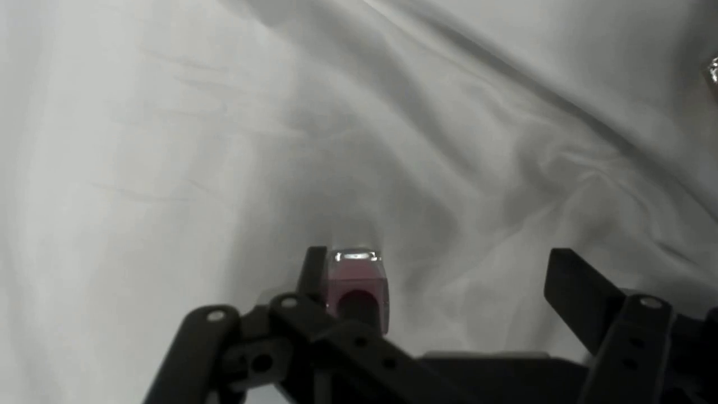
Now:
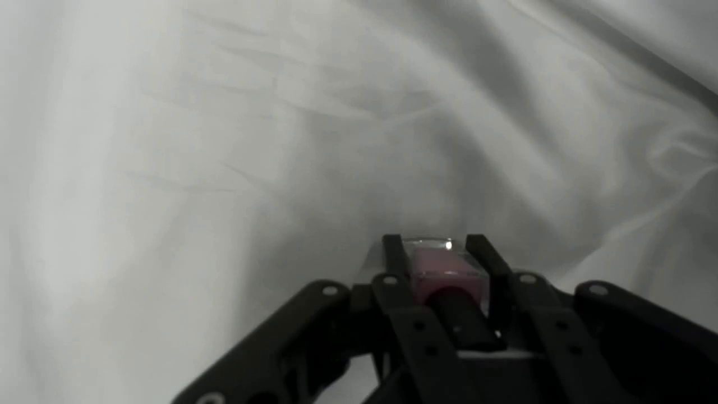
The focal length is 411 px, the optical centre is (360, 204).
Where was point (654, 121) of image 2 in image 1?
[541, 135]
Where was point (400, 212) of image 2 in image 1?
[334, 215]
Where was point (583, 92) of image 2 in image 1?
[482, 113]
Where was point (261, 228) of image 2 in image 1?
[217, 231]
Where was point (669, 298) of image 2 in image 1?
hidden
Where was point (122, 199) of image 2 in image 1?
[98, 209]
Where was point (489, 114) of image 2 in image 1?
[405, 132]
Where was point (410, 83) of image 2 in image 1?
[339, 108]
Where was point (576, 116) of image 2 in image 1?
[477, 133]
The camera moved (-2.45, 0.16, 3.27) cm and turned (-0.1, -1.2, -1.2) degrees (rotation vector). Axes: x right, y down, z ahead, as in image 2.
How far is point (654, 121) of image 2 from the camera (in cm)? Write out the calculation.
Match in image 1: (541, 135)
Lens distortion: small
Without the rotation = (541, 135) rotated by (0.1, 1.2, 1.2) degrees = (553, 138)
Shift in x = 553 - 654 = -101 px
Pixels from centre = 553 - 360 = 193 px
Depth = (focal length × move right - pixels from centre × move ahead) / shift = (411 × (-2.45) - 193 × 3.27) / (-101) = (-1006.95 - 631.11) / (-101) = -1638.06 / (-101) = 16.2 cm
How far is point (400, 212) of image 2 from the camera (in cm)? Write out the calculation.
Match in image 1: (334, 215)
Lens distortion: small
Without the rotation = (334, 215) rotated by (0.1, 1.2, 1.2) degrees = (342, 214)
Shift in x = 342 - 400 = -58 px
Pixels from centre = 342 - 360 = -18 px
Depth = (focal length × move right - pixels from centre × move ahead) / shift = (411 × (-2.45) - (-18) × 3.27) / (-58) = (-1006.95 - (-58.86)) / (-58) = -948.09 / (-58) = 16.3 cm
